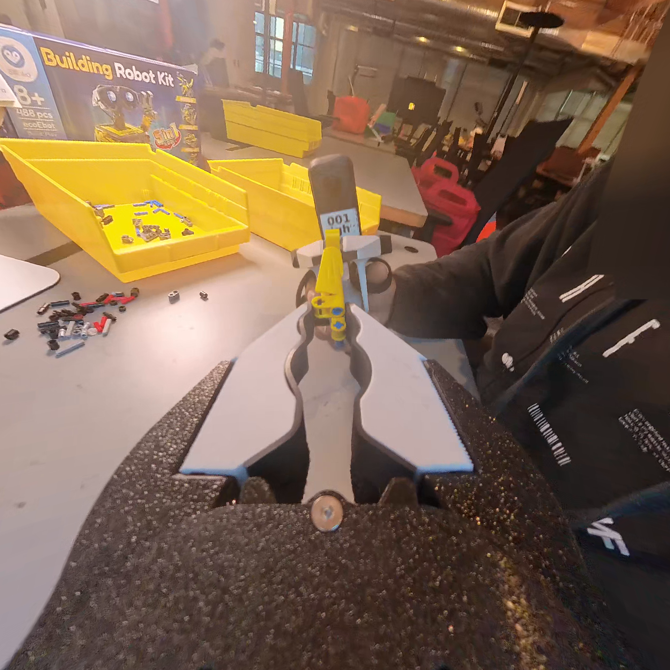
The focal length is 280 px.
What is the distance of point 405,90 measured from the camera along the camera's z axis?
412.7 cm

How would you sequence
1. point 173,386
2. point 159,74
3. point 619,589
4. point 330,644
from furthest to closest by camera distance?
1. point 159,74
2. point 173,386
3. point 619,589
4. point 330,644

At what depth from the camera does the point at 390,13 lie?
4.26 meters

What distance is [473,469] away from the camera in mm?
64

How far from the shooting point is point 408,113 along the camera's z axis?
4.06 meters

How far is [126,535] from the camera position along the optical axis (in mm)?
52

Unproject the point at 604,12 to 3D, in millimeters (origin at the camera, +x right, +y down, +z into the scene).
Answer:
(3835, -4600, 4004)

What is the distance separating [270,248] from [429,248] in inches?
16.16

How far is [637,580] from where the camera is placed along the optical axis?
0.469ft

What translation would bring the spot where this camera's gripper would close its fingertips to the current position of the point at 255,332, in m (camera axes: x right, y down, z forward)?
(-0.100, 0.012, 0.202)

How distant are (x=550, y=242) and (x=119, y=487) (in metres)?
0.40

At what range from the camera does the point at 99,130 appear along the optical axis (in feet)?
1.61

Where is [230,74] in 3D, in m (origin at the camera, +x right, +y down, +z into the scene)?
(-0.317, -0.788, 0.852)

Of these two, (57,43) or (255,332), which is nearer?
(255,332)

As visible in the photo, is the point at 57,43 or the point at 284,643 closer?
the point at 284,643

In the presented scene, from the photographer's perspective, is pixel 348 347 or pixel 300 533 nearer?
pixel 300 533

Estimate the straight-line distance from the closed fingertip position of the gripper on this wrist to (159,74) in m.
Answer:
0.68

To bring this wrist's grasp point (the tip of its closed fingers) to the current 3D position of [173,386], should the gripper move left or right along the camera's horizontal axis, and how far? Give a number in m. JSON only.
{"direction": "left", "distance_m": 0.157}

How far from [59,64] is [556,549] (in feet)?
2.40

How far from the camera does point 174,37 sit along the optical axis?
0.54 m

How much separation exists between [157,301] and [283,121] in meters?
0.83

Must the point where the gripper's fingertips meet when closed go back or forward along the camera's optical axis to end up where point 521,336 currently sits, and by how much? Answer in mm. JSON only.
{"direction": "forward", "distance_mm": 125}

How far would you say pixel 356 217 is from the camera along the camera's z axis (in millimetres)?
301

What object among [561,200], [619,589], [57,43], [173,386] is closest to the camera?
[619,589]

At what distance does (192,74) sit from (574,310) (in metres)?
0.77

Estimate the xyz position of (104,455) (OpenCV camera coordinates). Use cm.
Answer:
(-17.8, 9.3, 21.7)

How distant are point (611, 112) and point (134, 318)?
7225 millimetres
